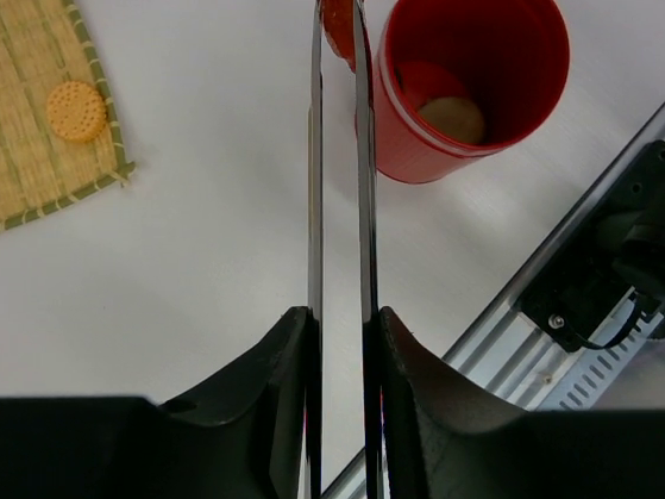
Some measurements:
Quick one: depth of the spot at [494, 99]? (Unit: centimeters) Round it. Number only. 35
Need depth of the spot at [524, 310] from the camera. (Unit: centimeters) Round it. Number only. 40
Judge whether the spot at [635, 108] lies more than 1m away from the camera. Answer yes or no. no
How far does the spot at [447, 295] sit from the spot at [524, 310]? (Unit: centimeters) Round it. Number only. 7
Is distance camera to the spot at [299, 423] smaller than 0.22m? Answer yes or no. yes
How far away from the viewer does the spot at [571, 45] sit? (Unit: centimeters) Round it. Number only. 41
